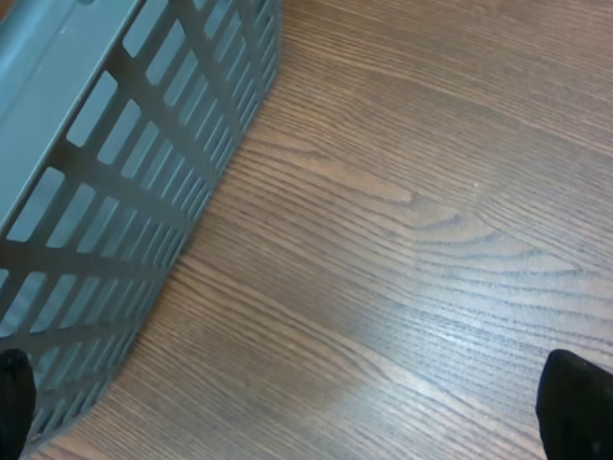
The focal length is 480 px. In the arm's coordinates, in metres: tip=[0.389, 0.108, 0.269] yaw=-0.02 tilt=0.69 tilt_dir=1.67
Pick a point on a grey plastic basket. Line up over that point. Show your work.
Grey plastic basket: at (39, 87)
Spot straight below the gripper: (311, 336)
Error right in the image ≈ -0.066 m
Error up in the image ≈ 0.072 m
Image right, in the arm's axes = (cos(yaw), sin(yaw)) = (cos(-0.02), sin(-0.02)) = (1.000, -0.020)
Image up, in the arm's axes = (-sin(yaw), cos(yaw)) = (0.020, 1.000)
Move = error right × image right + error up × image up = -0.066 × (1.000, -0.020) + 0.072 × (0.020, 1.000) = (-0.065, 0.073) m
Target = tip + move = (0.389, 0.108) + (-0.065, 0.073) = (0.324, 0.181) m
Distance to move = √((-0.065)² + 0.073²) = 0.098 m
Already lined up (within 0.02 m)? 0.098 ≥ 0.02, so no
